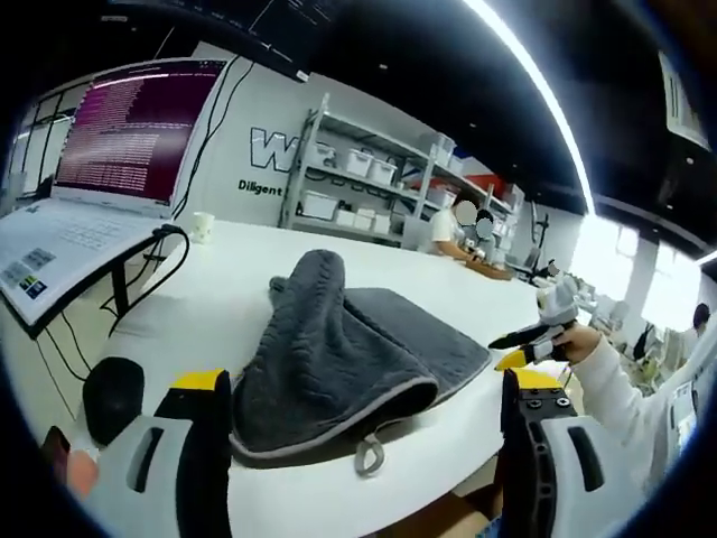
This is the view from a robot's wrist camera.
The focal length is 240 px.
the point at column 396, row 174 depth value	3.28 m
the point at column 492, row 94 range from camera	1.93 m
the point at column 338, row 225 depth from viewpoint	2.64 m
camera depth of the point at column 357, row 175	2.33 m
